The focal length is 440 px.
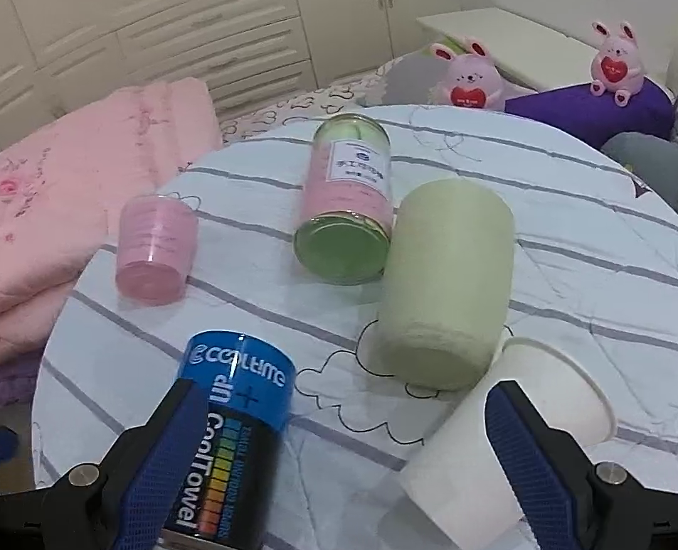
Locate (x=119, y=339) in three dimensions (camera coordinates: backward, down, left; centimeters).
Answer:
(-31.4, 5.1, 17.3)

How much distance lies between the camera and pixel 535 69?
3.498 feet

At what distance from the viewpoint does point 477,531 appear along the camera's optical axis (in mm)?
149

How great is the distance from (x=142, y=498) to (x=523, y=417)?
87mm

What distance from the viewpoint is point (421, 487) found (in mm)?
160

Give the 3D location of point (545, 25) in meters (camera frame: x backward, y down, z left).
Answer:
(-1.327, -0.938, -0.772)

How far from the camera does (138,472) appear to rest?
0.08 m

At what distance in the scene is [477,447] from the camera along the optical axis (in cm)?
16.3

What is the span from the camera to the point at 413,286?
0.733 feet

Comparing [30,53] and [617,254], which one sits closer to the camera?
[617,254]

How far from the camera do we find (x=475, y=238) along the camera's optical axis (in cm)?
23.1

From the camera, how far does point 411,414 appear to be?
235 millimetres

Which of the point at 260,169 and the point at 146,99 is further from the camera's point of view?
the point at 146,99

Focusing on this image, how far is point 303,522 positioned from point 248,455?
0.175 feet

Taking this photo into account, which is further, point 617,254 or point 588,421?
point 617,254

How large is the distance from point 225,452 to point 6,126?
7.267 feet

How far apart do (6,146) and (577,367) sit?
7.724ft
